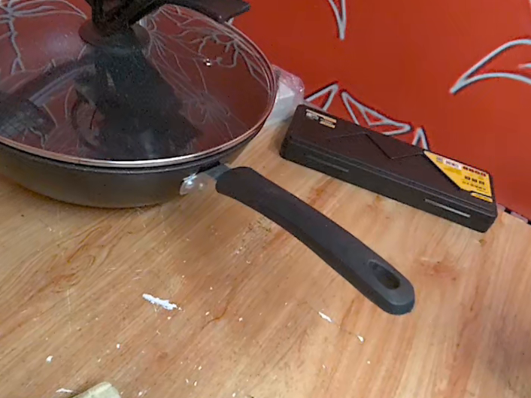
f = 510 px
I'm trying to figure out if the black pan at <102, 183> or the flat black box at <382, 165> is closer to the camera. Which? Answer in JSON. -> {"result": "black pan"}
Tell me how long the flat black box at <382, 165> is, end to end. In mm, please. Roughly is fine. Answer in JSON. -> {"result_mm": 249}
